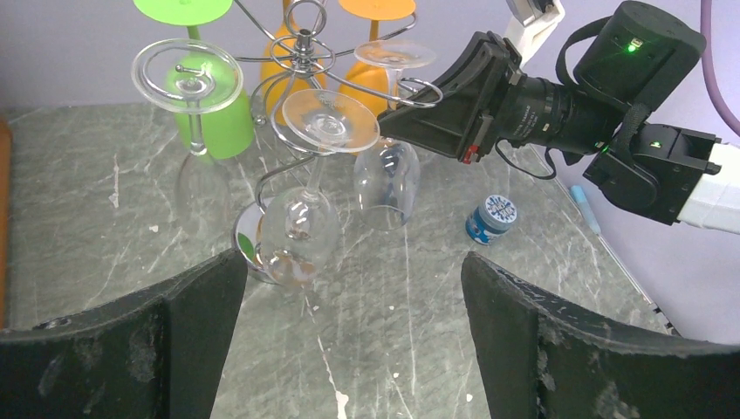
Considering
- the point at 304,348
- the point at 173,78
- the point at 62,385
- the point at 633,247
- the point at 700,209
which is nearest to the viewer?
the point at 62,385

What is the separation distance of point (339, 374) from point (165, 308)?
44.1 cm

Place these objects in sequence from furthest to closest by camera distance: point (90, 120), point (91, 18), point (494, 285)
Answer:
point (90, 120)
point (91, 18)
point (494, 285)

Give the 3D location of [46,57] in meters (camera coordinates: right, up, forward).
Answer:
(-0.483, 0.232, 0.559)

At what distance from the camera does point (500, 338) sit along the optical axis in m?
0.11

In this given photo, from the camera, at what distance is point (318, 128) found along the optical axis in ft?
0.81

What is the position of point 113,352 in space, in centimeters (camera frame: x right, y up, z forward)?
(-4.9, -2.7, 7.2)

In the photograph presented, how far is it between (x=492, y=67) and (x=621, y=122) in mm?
132

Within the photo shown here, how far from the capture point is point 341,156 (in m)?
0.71

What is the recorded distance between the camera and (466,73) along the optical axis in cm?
30.9

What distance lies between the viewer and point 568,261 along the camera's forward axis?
697mm

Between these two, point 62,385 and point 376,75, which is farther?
point 376,75

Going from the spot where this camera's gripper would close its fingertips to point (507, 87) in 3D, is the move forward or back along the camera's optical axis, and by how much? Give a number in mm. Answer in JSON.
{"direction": "forward", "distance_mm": 150}

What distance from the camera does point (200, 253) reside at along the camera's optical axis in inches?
21.02

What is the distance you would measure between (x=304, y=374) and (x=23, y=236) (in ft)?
1.35

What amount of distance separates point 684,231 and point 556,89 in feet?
1.79

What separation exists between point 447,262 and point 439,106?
0.35 metres

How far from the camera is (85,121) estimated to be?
0.61 meters

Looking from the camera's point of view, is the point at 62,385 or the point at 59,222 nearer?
the point at 62,385

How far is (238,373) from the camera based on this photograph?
1.511 feet

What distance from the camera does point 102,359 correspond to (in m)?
0.07

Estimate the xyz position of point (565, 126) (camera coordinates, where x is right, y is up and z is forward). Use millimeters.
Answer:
(173, 75, 328)

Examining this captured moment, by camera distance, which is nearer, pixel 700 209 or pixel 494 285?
pixel 494 285

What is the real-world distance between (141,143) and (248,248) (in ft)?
0.93

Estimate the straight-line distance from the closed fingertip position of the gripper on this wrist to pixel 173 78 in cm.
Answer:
19.7

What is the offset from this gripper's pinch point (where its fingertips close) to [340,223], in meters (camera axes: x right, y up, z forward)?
(-0.040, -0.001, 0.473)

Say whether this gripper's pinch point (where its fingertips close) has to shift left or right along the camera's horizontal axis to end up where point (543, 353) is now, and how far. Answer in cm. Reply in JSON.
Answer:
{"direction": "right", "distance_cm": 4.3}
